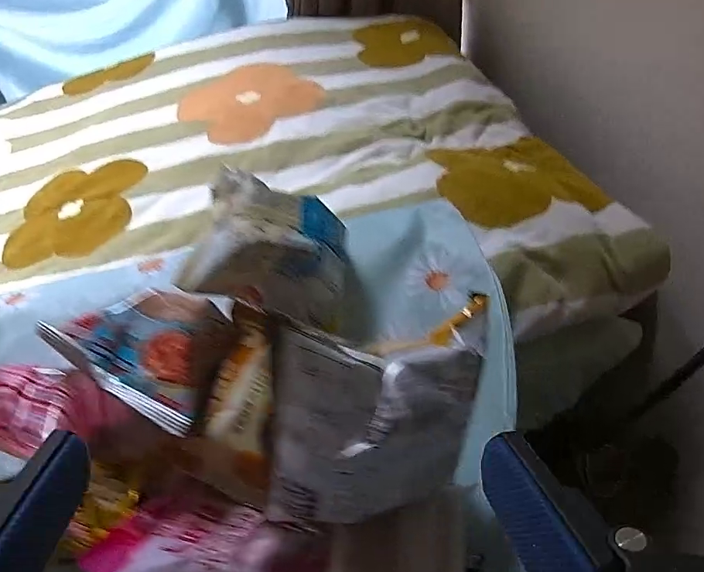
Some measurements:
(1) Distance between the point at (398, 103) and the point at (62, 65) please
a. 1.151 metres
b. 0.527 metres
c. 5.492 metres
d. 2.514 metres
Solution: a.
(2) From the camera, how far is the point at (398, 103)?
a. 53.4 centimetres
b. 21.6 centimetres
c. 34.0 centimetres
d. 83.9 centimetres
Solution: d.
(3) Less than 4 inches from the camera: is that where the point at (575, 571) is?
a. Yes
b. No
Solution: a.
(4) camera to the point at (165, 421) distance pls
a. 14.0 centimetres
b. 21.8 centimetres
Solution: b.
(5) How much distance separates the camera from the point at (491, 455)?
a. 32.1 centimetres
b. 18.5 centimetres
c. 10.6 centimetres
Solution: c.
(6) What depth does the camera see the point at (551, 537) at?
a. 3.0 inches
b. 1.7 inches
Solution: a.
